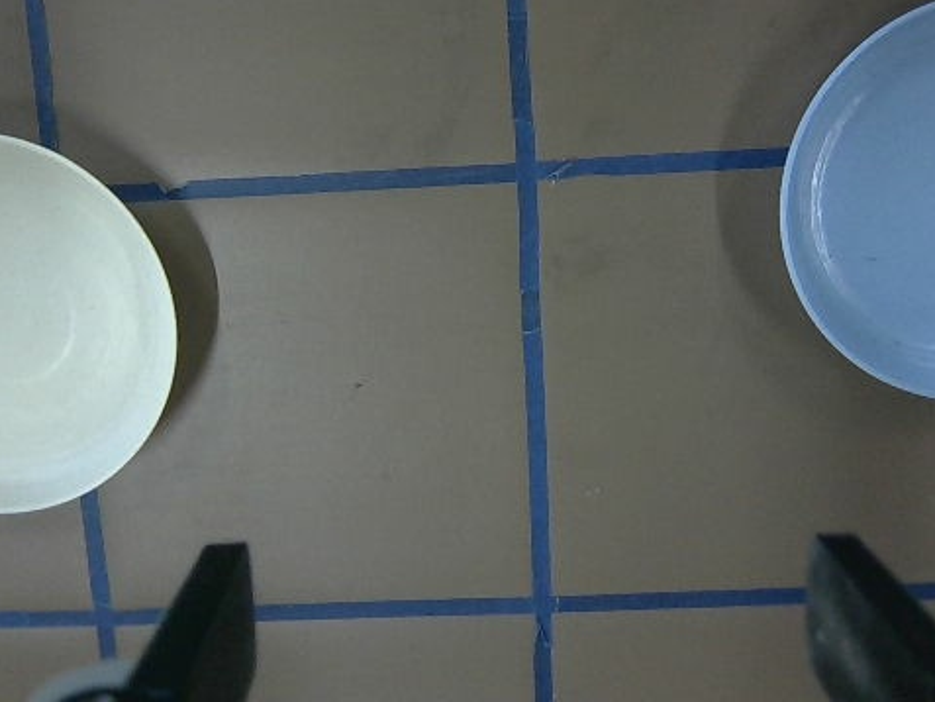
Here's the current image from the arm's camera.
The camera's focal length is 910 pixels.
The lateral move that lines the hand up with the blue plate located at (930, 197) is 8.9 in to the right.
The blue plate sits 18.1 in from the camera.
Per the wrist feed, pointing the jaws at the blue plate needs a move up.
